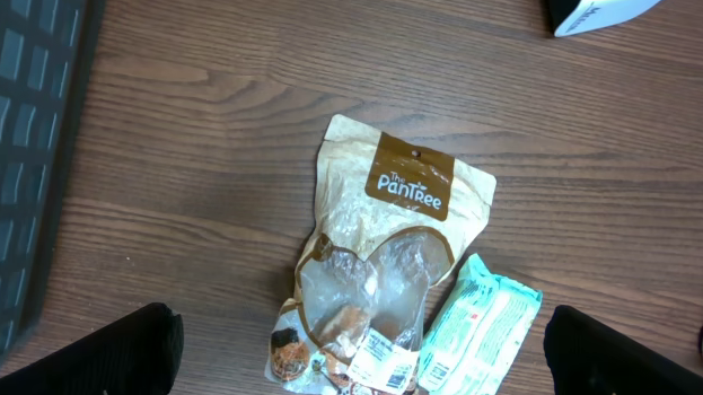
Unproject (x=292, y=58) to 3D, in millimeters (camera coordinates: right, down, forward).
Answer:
(-50, -118, 310)

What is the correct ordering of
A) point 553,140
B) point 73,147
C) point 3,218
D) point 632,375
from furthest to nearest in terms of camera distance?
point 553,140 → point 73,147 → point 3,218 → point 632,375

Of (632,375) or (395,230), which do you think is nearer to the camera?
(632,375)

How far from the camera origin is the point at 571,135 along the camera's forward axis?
1.089ft

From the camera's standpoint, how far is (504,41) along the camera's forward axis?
0.325 metres

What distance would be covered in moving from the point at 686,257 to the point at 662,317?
0.061 m

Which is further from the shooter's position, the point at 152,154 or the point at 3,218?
the point at 152,154

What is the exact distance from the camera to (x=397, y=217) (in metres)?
0.282

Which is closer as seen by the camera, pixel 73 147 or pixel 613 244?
pixel 73 147

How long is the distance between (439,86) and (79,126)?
30.3cm

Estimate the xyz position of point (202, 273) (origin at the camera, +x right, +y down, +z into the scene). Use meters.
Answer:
(-0.125, 0.064, 0.307)

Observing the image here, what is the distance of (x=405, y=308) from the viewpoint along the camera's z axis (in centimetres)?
28.6

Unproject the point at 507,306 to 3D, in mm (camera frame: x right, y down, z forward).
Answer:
(128, 89, 299)

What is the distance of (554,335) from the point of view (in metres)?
0.090

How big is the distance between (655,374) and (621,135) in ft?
1.149

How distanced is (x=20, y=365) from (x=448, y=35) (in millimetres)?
452

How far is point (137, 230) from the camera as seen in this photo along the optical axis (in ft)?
0.992

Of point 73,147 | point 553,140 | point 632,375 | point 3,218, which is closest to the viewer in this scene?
point 632,375

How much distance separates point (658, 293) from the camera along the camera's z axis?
0.342 metres

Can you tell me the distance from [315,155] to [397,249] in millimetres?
106

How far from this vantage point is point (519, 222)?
1.081 ft

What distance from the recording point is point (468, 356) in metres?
0.304

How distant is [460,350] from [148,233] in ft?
0.910
